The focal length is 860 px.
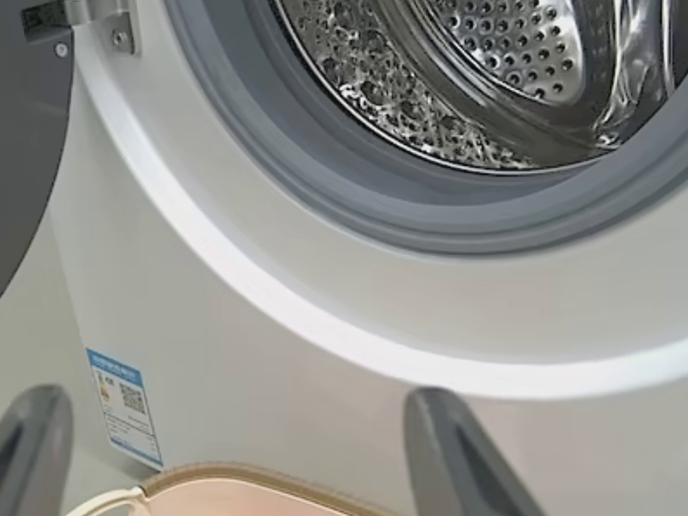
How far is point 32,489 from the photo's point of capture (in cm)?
8.5

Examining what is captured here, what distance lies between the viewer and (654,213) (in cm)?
40.1

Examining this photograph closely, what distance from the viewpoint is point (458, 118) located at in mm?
791

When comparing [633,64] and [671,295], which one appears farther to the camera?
[633,64]

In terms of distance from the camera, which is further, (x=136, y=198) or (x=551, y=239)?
(x=136, y=198)

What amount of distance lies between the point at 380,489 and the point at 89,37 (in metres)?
0.327

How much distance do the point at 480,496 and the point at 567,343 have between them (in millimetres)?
363

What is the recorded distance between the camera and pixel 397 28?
32.76 inches

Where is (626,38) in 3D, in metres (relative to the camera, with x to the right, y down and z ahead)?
(0.211, -0.165, 0.726)

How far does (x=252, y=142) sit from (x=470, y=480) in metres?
0.414

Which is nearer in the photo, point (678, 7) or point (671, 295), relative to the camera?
point (671, 295)

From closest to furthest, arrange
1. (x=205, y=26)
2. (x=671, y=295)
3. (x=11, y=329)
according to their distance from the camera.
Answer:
1. (x=671, y=295)
2. (x=205, y=26)
3. (x=11, y=329)

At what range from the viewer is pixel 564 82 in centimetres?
77.4

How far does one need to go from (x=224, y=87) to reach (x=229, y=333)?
15.1 cm

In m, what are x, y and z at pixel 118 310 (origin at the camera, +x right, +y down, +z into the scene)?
(-0.162, 0.035, 0.598)

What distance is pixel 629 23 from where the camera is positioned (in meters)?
0.726

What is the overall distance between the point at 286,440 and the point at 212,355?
7.6 centimetres

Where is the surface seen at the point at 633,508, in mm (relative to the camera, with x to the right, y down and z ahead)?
(146, 127, 445)

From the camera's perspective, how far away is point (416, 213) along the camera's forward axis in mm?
458

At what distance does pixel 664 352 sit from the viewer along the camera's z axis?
0.416 metres

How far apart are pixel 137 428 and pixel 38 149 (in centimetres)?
26.7

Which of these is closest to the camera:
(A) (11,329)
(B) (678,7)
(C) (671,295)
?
(C) (671,295)

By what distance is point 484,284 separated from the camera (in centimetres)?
45.7
